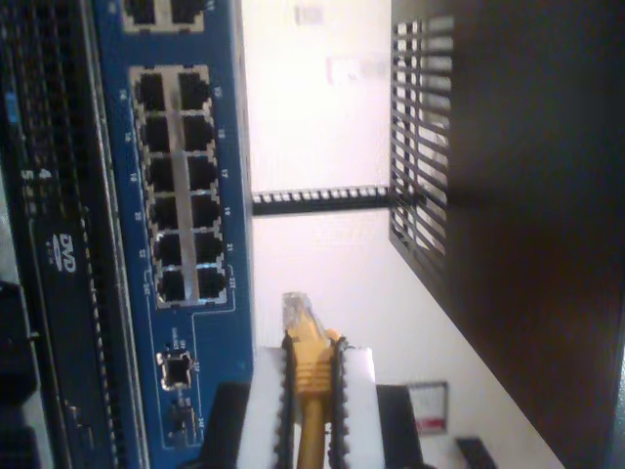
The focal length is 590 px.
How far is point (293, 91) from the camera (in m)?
2.782
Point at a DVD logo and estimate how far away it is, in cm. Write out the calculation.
Pixel: (62, 243)
Edge pixels: (61, 234), (66, 269)
Apparent span = √((66 - 61)² + (269 - 234)²) = 35 px
Physical span ≈ 1.2 cm
Depth = focal length · physical span / apparent span = 590 · 1.2 / 35 = 20.2 cm
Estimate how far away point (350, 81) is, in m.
2.672
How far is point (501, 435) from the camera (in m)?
4.740
